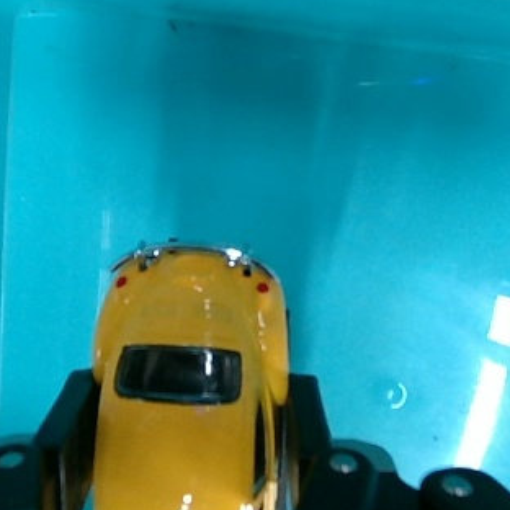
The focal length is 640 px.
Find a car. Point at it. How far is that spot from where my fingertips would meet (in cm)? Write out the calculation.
Where the fingertips would meet: pixel (197, 409), depth ≈ 16.4 cm
Car: pixel (190, 339), depth ≈ 13.8 cm
Forward = object depth - fingertip depth = 13.8 - 16.4 = -2.6 cm
Right of the fingertips ≈ 0.0 cm
Down from the fingertips ≈ -2.5 cm
Total distance = √(forward² + right² + down²) = √((-2.6)² + 0.0² + (-2.5)²) = 3.6 cm
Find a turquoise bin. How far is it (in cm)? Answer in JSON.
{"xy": [487, 167], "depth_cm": 18.5}
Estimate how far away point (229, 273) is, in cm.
14.9
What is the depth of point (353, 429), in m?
0.212
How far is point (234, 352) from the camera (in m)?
0.136
